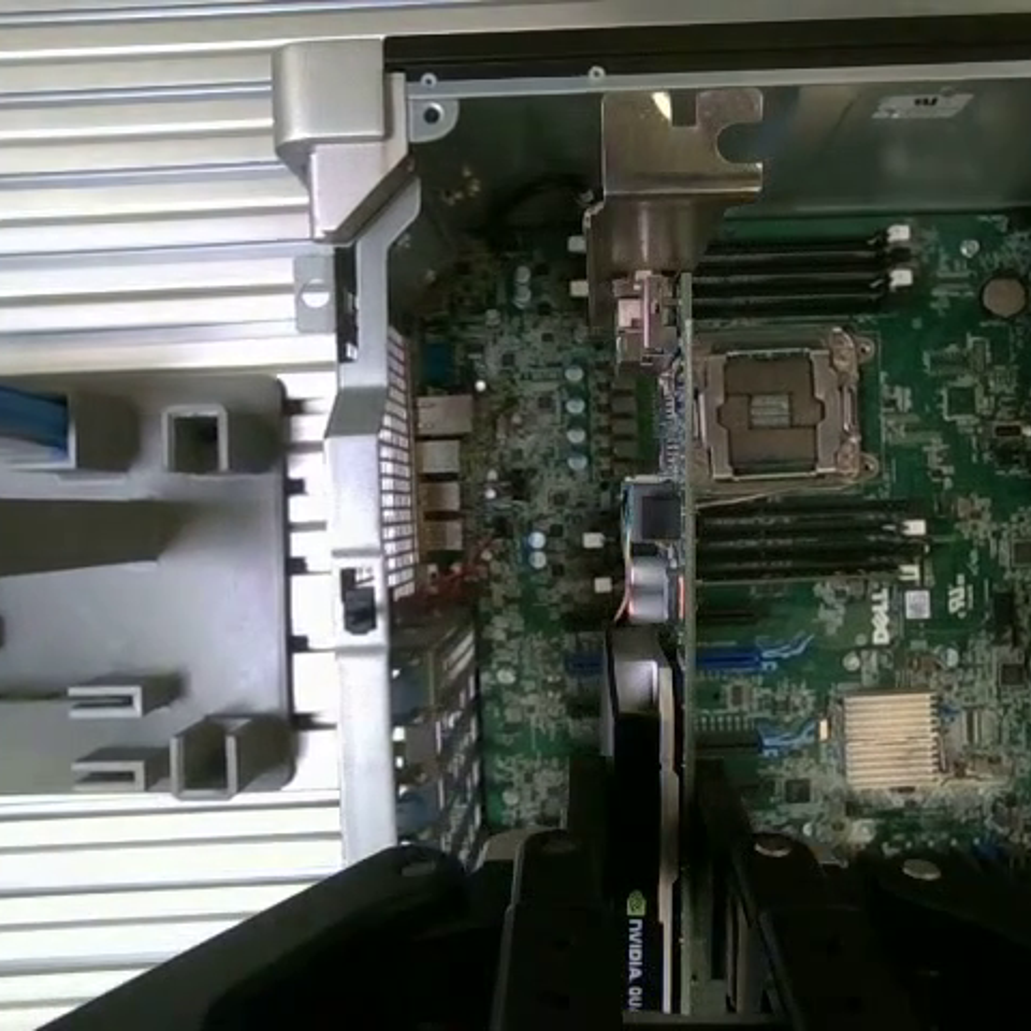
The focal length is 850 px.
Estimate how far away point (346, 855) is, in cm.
25.4
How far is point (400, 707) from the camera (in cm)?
28.4
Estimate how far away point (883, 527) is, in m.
0.40
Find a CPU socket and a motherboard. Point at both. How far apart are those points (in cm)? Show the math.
CPU socket: at (780, 402), depth ~ 39.8 cm
Motherboard: at (870, 439), depth ~ 40.0 cm
Gap across the image ~ 4.6 cm
Depth gap = 40.0 - 39.8 = 0.2 cm
Total distance = sqrt(gap across the image**2 + depth gap**2) = sqrt(4.6**2 + 0.2**2) = 4.6 cm
